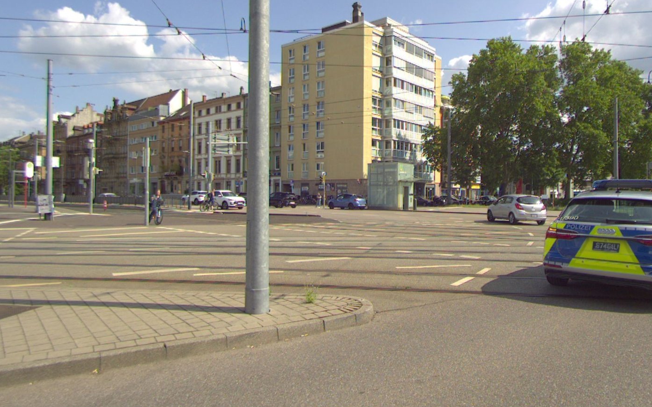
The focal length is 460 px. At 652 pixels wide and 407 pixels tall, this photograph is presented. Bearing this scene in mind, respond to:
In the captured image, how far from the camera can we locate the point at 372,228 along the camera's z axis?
1729 cm

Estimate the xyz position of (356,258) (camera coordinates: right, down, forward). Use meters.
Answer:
(0.63, 1.08, 9.44)

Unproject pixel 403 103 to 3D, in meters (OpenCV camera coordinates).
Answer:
(10.80, -13.38, 63.20)

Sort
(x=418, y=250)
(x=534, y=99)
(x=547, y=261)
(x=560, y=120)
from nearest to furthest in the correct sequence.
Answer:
(x=547, y=261)
(x=418, y=250)
(x=534, y=99)
(x=560, y=120)

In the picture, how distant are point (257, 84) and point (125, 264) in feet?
17.4

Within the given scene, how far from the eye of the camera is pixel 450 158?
54.4 m

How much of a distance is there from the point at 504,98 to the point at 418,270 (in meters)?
46.4

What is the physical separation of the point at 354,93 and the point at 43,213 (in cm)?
4212

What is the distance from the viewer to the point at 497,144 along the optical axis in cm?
5321

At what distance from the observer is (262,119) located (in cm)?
504

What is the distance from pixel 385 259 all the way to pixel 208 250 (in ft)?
13.9

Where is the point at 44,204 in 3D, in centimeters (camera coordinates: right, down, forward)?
(-1390, 3, 2357)

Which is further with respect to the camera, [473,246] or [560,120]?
[560,120]

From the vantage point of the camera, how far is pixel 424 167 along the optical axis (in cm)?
6779

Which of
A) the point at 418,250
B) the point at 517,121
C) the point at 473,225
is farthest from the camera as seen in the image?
the point at 517,121

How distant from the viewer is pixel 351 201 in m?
41.4

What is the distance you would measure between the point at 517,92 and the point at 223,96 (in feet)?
157

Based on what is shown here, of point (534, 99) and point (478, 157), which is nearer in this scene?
point (534, 99)

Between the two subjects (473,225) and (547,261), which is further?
(473,225)

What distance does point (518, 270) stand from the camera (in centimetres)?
817

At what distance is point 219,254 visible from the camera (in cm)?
1005

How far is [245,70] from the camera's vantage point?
16.0ft

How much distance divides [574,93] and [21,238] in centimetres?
5277
